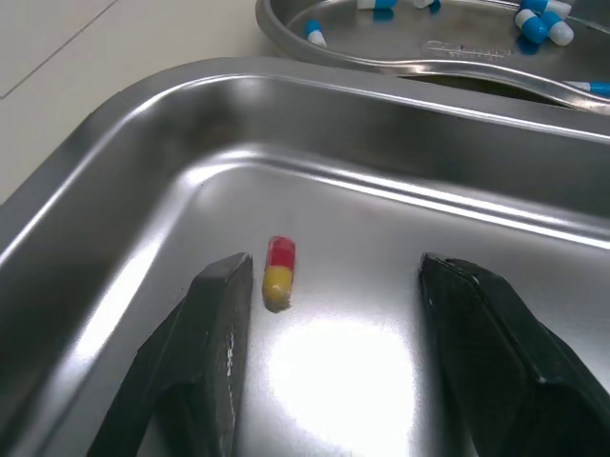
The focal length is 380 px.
I need the image direction: is the red-yellow capsule at <278, 276> up or down from the blue-white pill at <530, 24> in this shot? Down
left or right: which way does the red-yellow capsule at <278, 276> go to reach the blue-white pill at <530, 24>? Right
Seen from the camera, does the red-yellow capsule at <278, 276> have to move closer or farther to get over to the blue-white pill at <530, 24>? Farther
